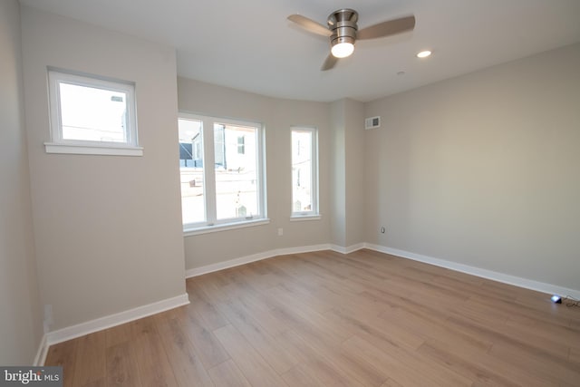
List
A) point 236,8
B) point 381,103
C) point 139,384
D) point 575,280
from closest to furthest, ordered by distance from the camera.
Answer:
1. point 139,384
2. point 236,8
3. point 575,280
4. point 381,103

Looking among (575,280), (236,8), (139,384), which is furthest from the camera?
(575,280)

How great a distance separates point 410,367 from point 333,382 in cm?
59

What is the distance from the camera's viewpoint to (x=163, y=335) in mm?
2057

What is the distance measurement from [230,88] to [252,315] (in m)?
3.07

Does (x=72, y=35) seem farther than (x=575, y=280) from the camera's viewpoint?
No

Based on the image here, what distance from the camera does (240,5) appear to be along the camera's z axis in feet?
6.02

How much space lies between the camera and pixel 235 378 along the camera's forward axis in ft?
5.28

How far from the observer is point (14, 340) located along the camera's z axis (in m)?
1.35

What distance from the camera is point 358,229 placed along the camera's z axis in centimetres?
443

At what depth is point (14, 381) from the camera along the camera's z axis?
1258 millimetres

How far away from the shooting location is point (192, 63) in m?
2.75

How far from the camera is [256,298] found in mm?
2678

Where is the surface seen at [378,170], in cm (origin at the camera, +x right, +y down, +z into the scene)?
(160, -41, 428)

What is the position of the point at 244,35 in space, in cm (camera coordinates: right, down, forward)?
(-43, -148, 222)

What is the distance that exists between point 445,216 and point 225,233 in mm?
3284

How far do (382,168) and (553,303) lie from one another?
261cm

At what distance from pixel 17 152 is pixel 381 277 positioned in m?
3.77

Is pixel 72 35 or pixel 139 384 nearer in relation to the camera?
pixel 139 384

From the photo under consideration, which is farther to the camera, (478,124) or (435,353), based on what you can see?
(478,124)

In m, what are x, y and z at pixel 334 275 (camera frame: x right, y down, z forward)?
(0.63, 1.14, 3.30)

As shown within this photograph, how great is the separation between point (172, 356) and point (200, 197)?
2101 mm

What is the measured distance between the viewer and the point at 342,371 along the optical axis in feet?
5.45
